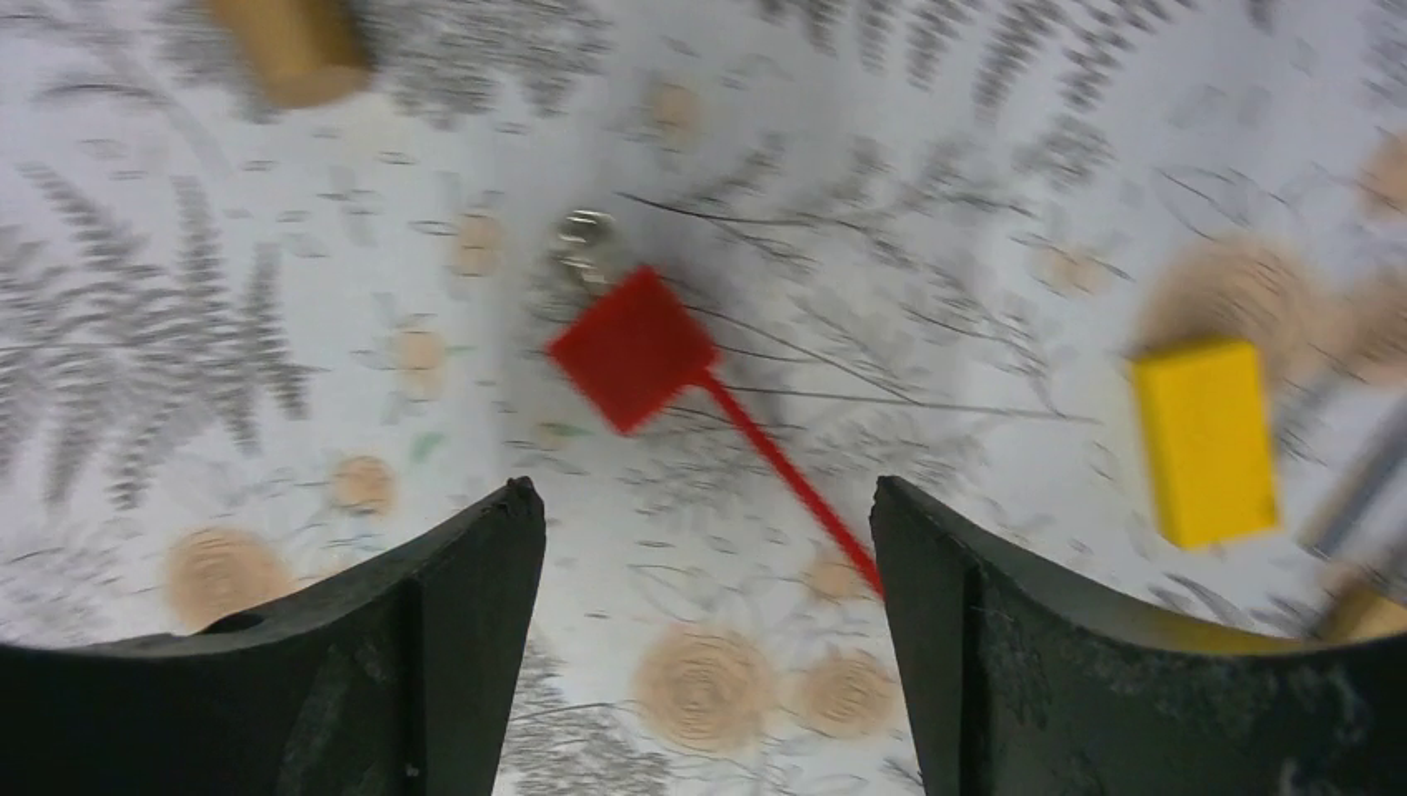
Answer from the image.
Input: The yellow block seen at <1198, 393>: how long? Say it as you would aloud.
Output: Two inches
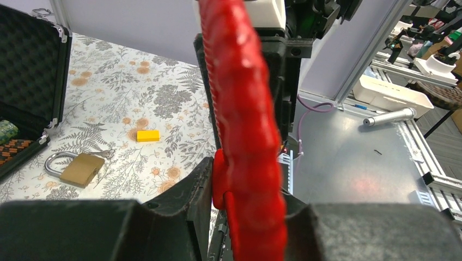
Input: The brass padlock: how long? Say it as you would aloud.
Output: Four inches
